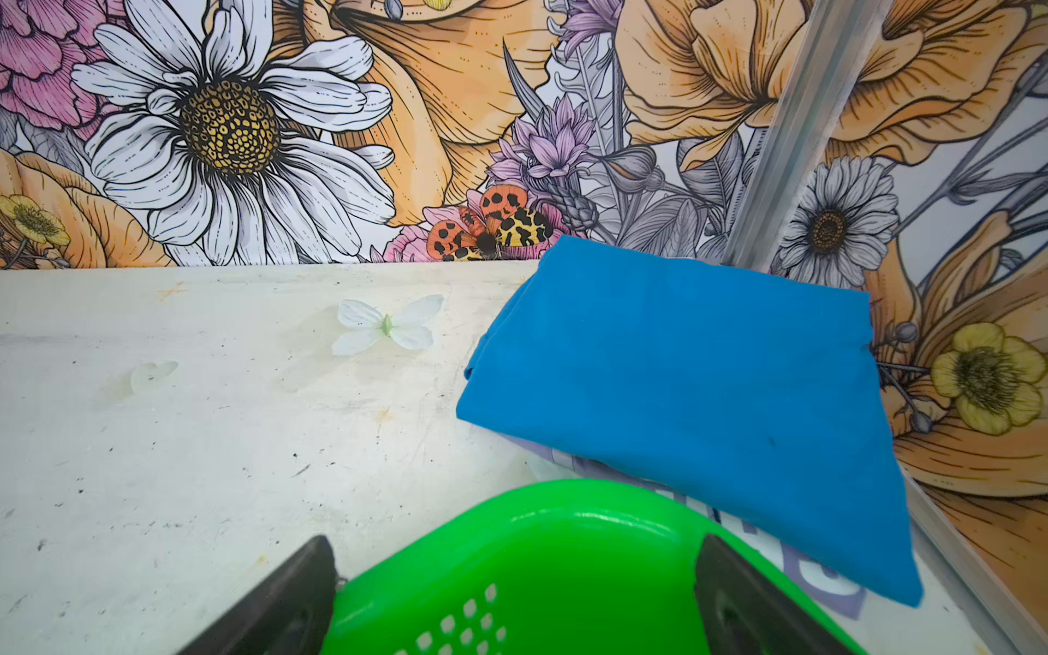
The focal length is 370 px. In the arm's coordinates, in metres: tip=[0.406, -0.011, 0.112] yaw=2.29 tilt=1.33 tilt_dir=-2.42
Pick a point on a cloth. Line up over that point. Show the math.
Cloth: at (685, 371)
Spot straight below the gripper: below the image
Offset right in the image: about 0.111 m
Offset up in the image: about 0.127 m
Image right, in the arm's axes = (cos(yaw), sin(yaw)) = (cos(2.29), sin(2.29)) = (-0.659, 0.752)
Image up, in the arm's axes = (-sin(yaw), cos(yaw)) = (-0.752, -0.659)
Move = offset right * image right + offset up * image up = 0.111 * (-0.659, 0.752) + 0.127 * (-0.752, -0.659) = (-0.169, 0.000) m
Target = tip + move = (0.406, -0.011) + (-0.169, 0.000) = (0.237, -0.011) m
Distance to move = sqrt((-0.169)^2 + 0.000^2) = 0.169 m
Lined up to begin with (within 0.02 m)? 0.169 >= 0.02, so no
